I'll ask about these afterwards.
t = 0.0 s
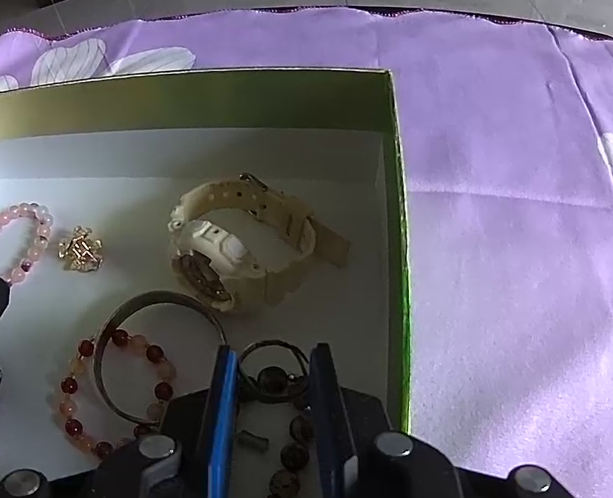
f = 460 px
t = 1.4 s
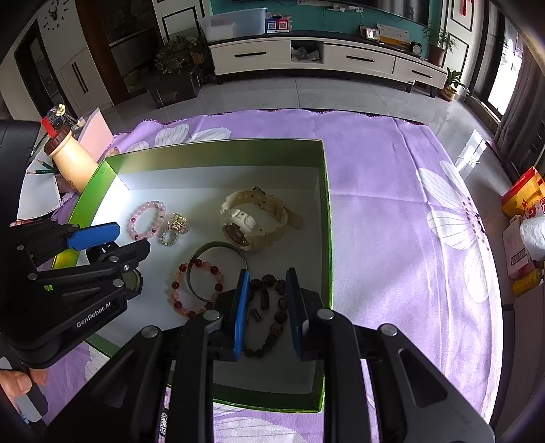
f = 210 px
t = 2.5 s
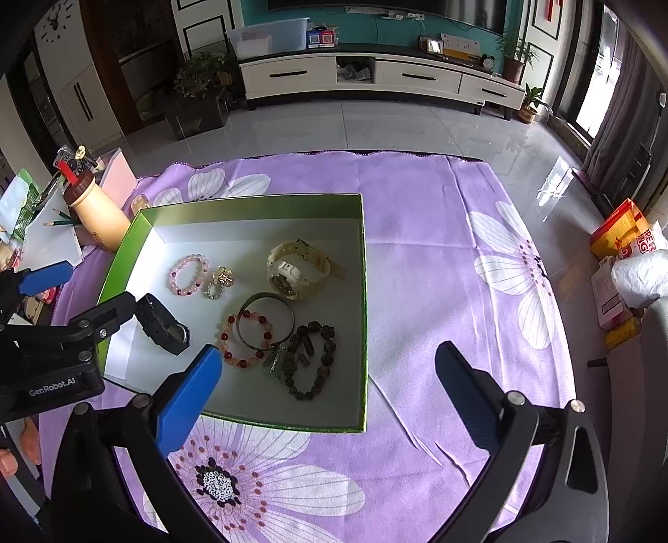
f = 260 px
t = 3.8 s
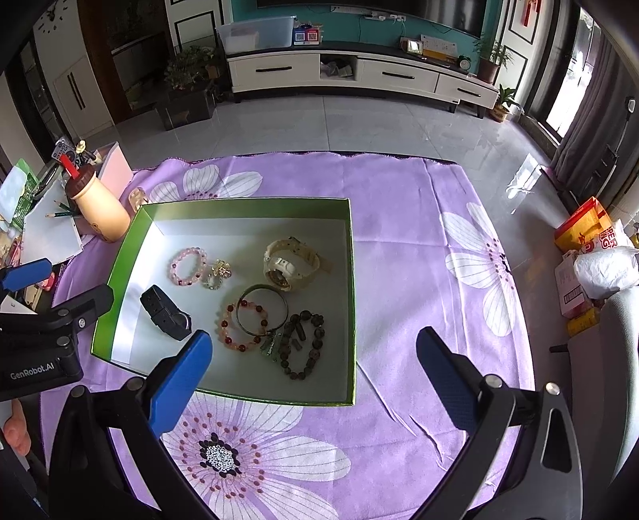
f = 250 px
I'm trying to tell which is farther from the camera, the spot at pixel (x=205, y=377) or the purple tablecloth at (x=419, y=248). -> purple tablecloth at (x=419, y=248)
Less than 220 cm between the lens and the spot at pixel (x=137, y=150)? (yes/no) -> yes
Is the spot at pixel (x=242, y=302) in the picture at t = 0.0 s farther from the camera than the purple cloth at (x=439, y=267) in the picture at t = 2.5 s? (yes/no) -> no
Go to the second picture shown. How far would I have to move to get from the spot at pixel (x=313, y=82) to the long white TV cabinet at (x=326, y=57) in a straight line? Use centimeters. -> 24.5
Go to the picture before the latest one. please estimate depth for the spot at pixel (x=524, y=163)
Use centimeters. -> 115.3
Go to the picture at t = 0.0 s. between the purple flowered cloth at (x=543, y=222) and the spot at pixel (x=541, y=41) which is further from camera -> spot at pixel (x=541, y=41)
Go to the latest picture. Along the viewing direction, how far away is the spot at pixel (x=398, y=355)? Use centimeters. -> 24.9
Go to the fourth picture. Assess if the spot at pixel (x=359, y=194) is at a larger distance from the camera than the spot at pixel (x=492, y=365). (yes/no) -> yes
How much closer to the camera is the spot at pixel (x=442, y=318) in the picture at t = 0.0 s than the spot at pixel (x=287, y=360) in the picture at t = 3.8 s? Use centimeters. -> 4.6
